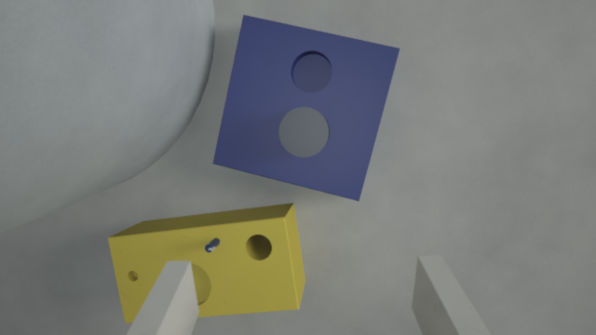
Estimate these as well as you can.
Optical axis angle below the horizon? 81 degrees
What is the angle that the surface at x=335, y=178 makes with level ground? 0 degrees
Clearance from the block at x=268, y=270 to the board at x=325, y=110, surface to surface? 1.4 centimetres
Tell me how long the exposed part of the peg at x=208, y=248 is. 1.0 centimetres
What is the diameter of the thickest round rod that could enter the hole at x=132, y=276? 0.6 centimetres
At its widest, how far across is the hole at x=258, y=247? 1.4 centimetres
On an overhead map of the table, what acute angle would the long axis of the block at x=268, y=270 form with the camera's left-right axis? 8 degrees
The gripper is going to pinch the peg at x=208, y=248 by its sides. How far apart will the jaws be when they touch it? 0.4 centimetres
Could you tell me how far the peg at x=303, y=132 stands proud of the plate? 1.6 centimetres
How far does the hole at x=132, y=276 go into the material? 0.5 centimetres
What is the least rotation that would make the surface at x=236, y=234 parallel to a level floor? 0 degrees
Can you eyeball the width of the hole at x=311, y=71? 2.1 centimetres
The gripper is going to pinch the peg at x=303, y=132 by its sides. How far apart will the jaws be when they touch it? 2.4 centimetres
